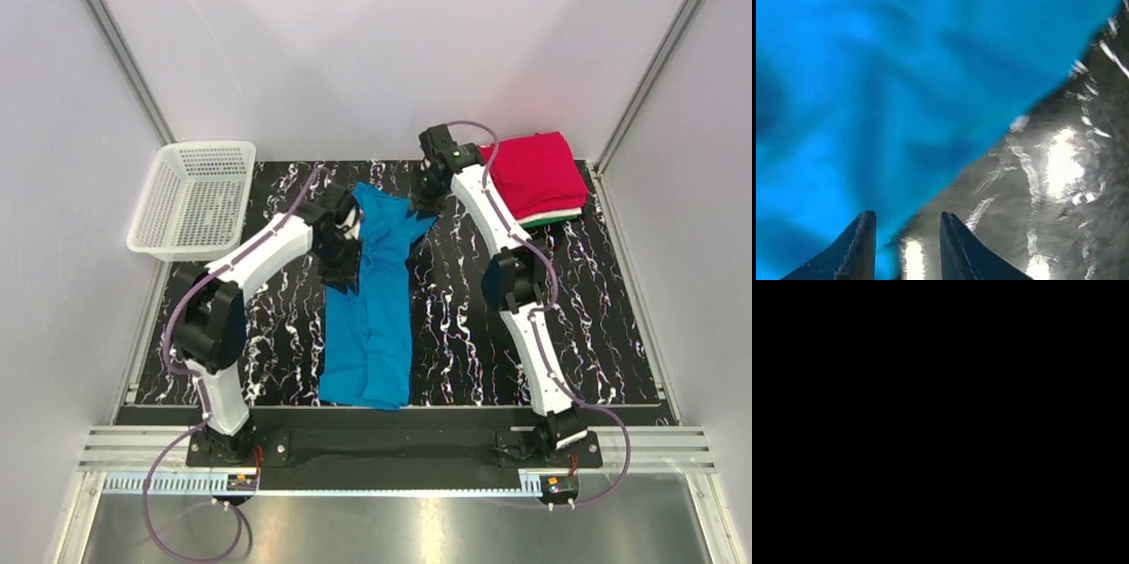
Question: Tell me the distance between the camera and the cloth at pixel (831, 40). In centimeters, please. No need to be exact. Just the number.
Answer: 16

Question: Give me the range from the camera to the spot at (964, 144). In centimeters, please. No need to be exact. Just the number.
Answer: 17

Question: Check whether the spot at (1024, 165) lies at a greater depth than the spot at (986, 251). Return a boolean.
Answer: true

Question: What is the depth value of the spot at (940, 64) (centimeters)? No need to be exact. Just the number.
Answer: 16

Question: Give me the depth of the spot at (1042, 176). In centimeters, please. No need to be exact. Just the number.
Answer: 17

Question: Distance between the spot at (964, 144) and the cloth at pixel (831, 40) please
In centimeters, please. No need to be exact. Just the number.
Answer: 6

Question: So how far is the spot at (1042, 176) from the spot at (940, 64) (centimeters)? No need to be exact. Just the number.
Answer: 6

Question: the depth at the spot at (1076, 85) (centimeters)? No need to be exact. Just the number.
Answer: 15

